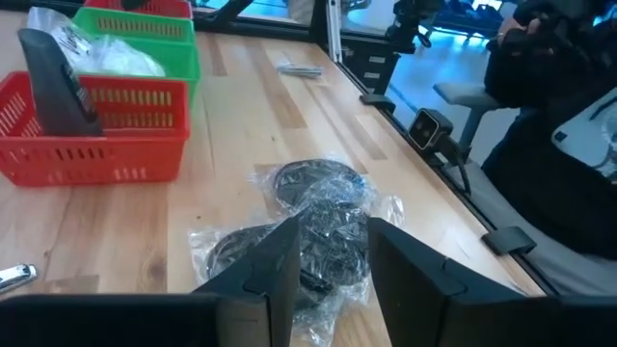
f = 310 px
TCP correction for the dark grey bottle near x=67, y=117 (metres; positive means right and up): (-0.211, 0.014)
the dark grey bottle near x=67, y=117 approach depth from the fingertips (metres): 0.159
